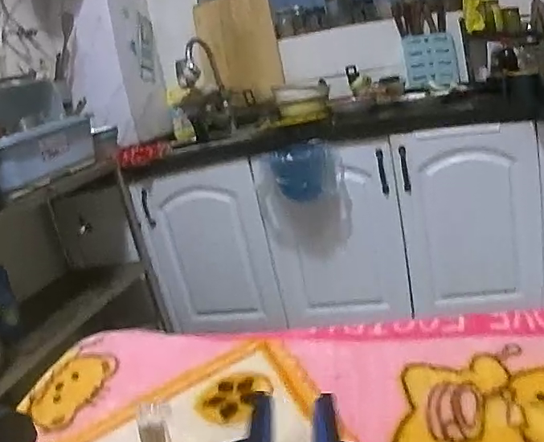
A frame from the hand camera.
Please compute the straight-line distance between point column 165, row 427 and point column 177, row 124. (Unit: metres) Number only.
1.905

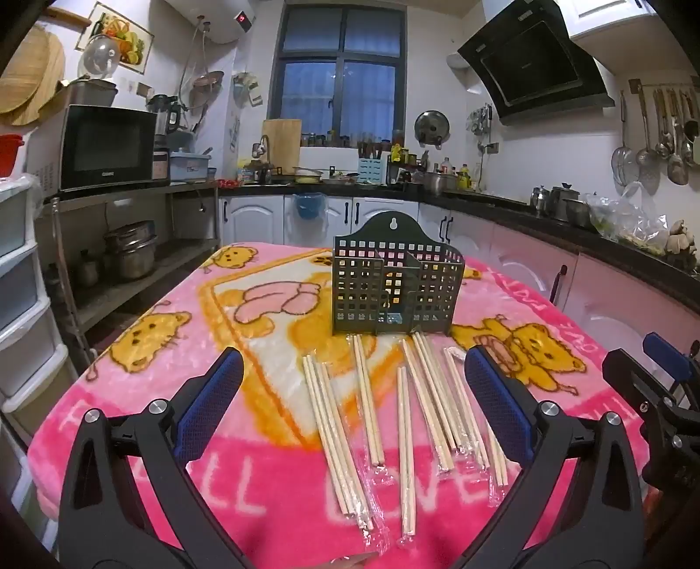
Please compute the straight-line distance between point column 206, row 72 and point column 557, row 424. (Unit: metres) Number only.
2.345

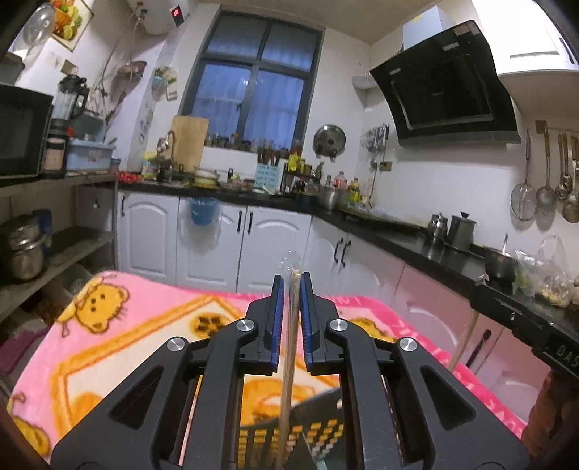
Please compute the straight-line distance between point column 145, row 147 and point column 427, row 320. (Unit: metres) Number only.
2.098

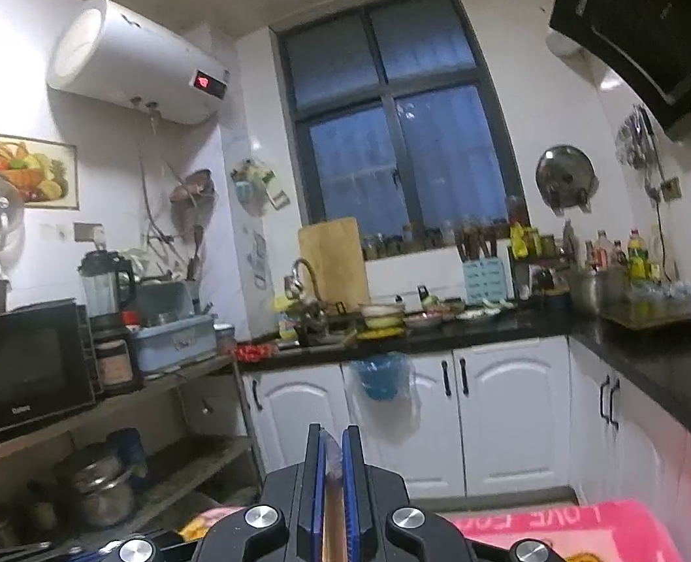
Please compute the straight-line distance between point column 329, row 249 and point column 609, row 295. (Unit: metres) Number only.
1.327

